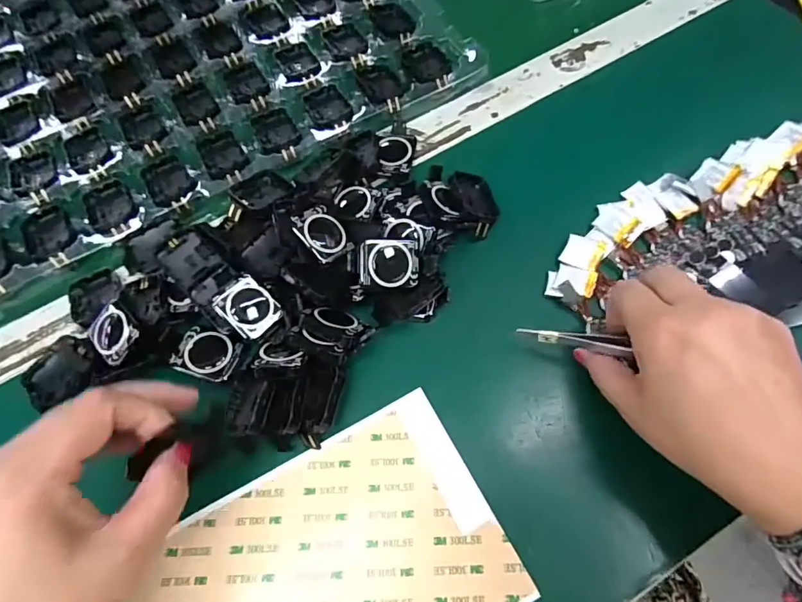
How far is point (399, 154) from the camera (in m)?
0.36
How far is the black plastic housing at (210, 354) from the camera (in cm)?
29.7
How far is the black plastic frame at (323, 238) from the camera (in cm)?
30.0
